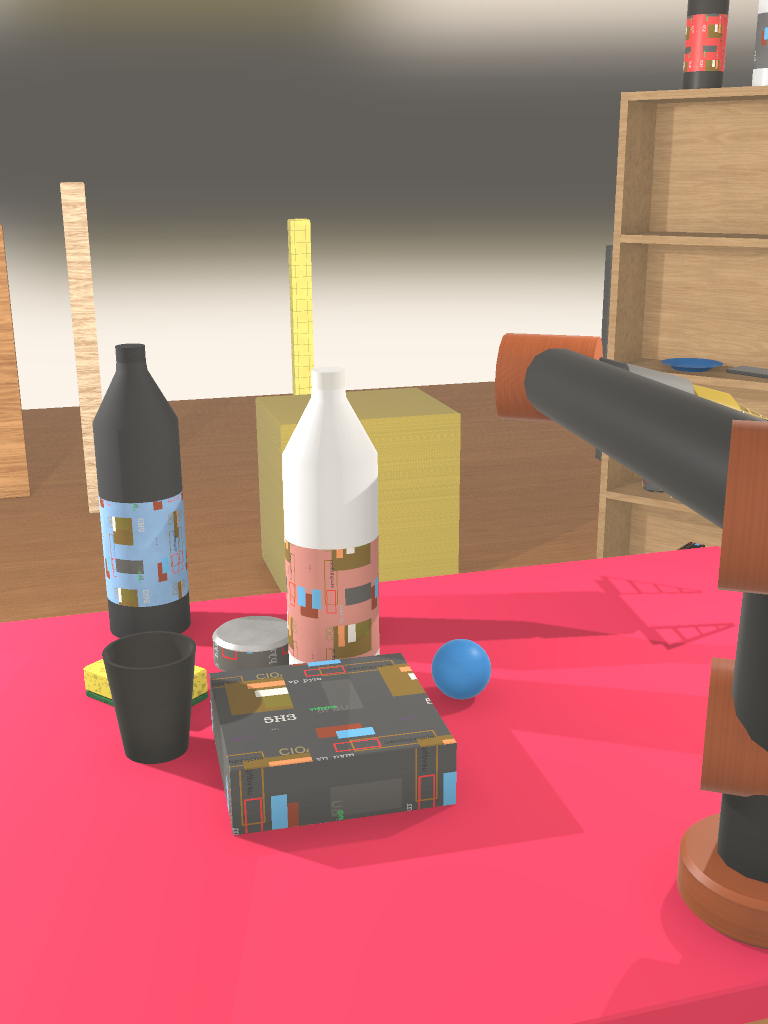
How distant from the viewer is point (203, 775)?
92.5 centimetres

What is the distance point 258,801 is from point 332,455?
308 mm

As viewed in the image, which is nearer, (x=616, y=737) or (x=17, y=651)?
(x=616, y=737)

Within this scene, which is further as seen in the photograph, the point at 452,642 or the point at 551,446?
the point at 551,446

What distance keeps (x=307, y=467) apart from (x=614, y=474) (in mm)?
1908

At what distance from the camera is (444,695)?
1063 mm

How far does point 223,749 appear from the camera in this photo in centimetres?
87.5

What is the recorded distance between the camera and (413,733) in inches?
34.53

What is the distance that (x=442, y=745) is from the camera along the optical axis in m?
0.862

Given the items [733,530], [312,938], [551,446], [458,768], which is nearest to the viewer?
[733,530]

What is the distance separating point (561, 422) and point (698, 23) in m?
1.799

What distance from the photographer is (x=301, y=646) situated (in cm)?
103.9

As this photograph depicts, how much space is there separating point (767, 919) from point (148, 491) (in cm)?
71.3

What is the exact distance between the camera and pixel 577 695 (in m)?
1.061

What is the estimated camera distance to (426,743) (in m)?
0.862

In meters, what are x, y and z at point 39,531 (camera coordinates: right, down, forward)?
(-1.097, 0.062, 3.528)

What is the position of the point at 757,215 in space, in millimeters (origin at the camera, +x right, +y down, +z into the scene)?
(856, -680, 2540)
